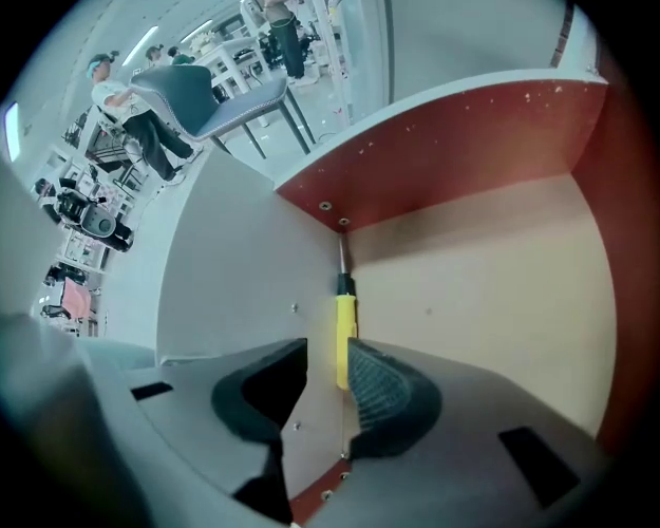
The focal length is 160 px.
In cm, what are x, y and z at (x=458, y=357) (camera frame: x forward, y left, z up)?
(10.0, -10.6, -7.6)

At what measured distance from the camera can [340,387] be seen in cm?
13.3

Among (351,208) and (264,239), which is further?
(351,208)

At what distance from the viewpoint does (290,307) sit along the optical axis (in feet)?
0.370

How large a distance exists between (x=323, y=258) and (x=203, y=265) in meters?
0.103

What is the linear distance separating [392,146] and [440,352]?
0.520ft

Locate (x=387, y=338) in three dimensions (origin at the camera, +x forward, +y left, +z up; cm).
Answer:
(13.7, -5.3, -7.0)

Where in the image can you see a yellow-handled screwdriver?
[346, 336]

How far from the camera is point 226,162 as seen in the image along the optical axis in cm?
8.9

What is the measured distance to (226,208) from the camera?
0.286 ft

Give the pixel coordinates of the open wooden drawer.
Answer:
[486, 279]

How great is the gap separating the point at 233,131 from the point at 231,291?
2.053 m

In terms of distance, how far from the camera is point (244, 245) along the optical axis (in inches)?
3.69

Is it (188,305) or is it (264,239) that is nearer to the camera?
(188,305)

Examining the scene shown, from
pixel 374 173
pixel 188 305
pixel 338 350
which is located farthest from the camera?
pixel 338 350

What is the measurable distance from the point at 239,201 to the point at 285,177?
0.132 ft

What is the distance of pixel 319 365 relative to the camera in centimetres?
12.1

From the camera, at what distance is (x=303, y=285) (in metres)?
0.127

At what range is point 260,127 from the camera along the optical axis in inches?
43.55
